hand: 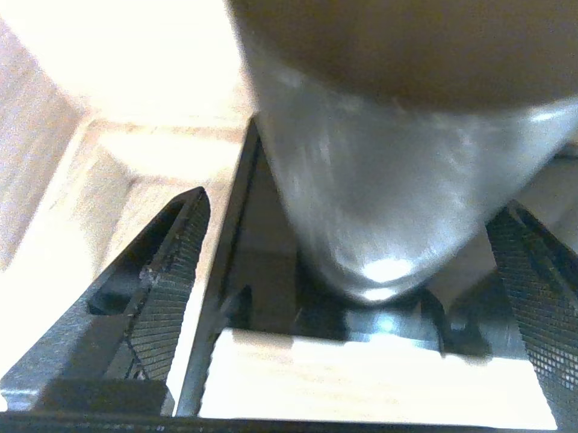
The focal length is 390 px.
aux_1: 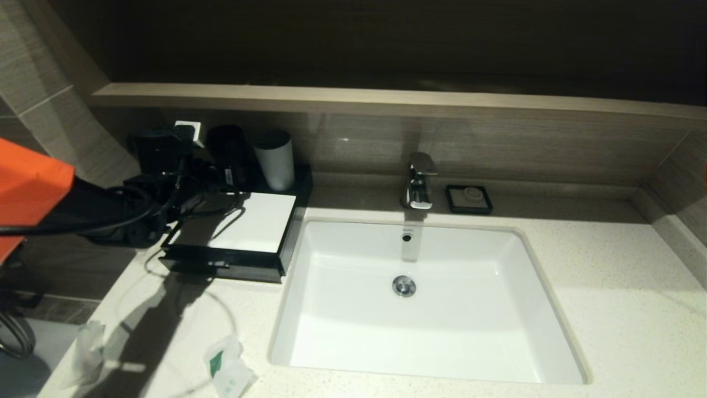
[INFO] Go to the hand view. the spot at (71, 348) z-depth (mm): 70
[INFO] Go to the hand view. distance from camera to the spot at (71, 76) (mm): 230
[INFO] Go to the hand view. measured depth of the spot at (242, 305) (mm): 158
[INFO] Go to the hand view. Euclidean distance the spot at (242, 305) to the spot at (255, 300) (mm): 6
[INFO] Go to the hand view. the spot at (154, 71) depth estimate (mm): 225
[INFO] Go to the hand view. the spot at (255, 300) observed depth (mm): 159
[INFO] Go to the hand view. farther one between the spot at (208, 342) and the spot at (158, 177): spot at (158, 177)
